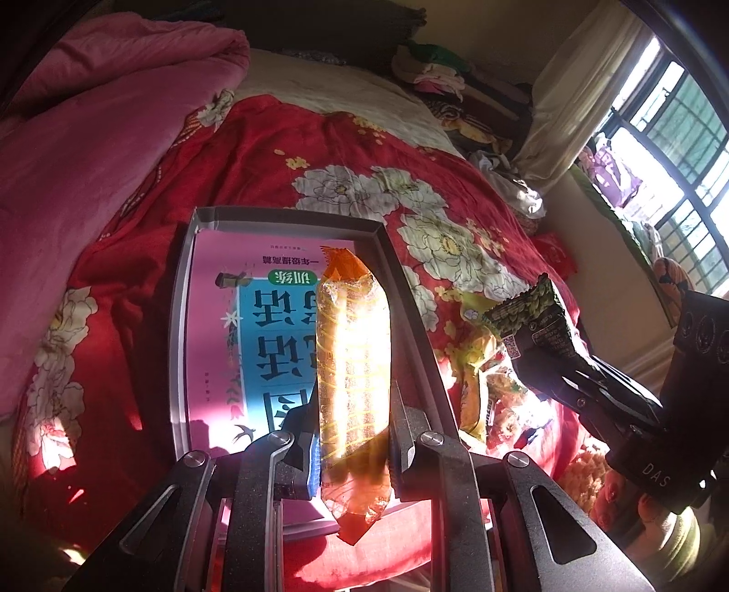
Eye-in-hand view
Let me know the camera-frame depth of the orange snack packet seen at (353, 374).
Around 86mm

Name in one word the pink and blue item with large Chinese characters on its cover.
Book

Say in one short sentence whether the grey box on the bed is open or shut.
The grey box is open.

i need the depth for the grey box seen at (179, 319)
Around 198mm

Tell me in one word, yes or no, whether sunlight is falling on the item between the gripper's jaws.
Yes

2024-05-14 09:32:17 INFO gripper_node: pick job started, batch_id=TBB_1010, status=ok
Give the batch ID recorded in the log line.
The batch ID is TBB_1010.

